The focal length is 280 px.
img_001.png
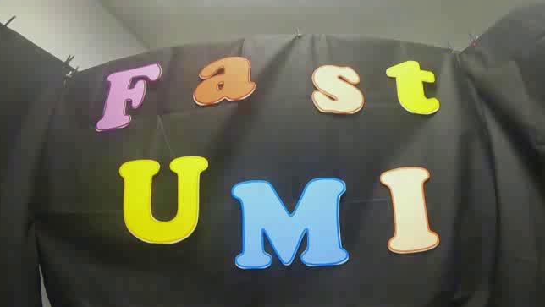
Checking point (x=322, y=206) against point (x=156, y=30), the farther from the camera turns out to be point (x=156, y=30).
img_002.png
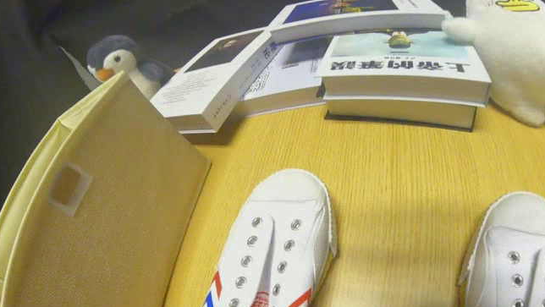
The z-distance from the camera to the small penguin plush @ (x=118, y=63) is 40.0cm.
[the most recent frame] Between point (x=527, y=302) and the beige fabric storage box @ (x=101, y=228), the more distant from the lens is the beige fabric storage box @ (x=101, y=228).
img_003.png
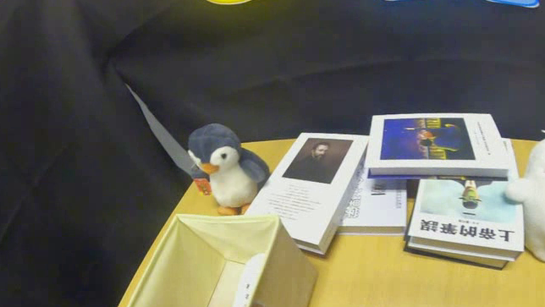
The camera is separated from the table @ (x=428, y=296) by 29.1cm.
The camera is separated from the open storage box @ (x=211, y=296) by 43.1cm.
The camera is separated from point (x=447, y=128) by 43.3cm.
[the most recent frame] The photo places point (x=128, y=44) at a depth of 80.5cm.
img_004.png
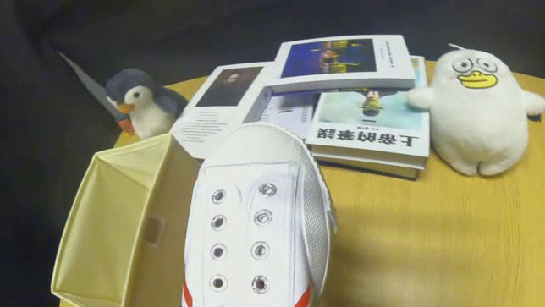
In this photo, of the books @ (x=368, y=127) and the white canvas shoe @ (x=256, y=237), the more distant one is the books.
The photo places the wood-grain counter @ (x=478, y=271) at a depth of 24.9cm.
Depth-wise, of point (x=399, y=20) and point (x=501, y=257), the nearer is point (x=501, y=257).
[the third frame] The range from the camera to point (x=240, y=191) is 56.2cm.
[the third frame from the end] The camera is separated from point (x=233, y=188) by 30.4cm.
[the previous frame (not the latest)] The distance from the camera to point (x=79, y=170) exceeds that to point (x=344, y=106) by 12.7cm.
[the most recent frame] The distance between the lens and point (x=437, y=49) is 53.2cm.
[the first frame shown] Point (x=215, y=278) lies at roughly 77.0cm from the camera.
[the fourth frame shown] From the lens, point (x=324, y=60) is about 45.3cm away.
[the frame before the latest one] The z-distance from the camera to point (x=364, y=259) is 39.0cm.
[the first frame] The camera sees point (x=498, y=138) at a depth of 73.1cm.
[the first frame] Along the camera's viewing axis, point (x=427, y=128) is 84.6cm out.
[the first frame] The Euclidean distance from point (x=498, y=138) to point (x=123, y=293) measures 146.6cm.
